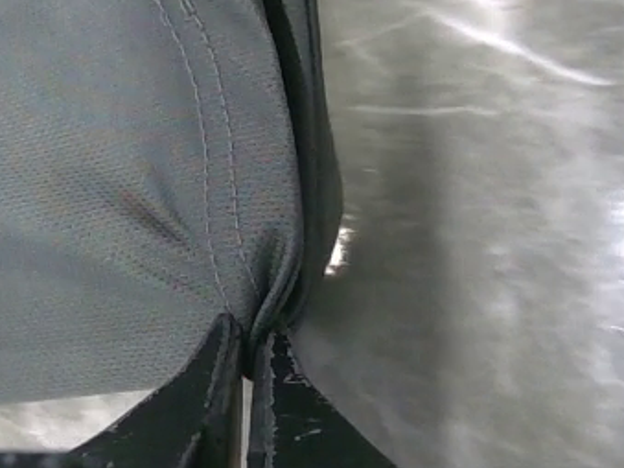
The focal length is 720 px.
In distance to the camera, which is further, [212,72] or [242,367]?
[212,72]

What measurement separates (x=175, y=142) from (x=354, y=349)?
2.27 inches

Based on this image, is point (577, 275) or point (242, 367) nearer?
point (242, 367)

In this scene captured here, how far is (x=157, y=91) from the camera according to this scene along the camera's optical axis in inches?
5.99

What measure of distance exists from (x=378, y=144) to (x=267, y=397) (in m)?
0.07

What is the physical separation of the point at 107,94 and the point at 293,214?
4.9 cm

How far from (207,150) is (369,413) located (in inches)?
2.56

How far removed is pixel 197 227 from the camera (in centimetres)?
15.3

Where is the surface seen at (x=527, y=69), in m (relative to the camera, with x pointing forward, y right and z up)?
(0.139, 0.041, 0.031)

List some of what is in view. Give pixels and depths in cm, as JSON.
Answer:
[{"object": "hem", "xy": [196, 118], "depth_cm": 15.0}]

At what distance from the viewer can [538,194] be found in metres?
0.14

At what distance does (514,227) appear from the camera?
142 mm

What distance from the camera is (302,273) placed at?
0.493ft

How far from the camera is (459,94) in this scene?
142mm

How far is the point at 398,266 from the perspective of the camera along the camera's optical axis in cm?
14.8

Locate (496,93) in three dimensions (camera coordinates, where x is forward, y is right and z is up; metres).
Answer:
(0.141, 0.035, 0.027)

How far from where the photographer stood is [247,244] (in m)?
0.15

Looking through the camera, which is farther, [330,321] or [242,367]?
[330,321]
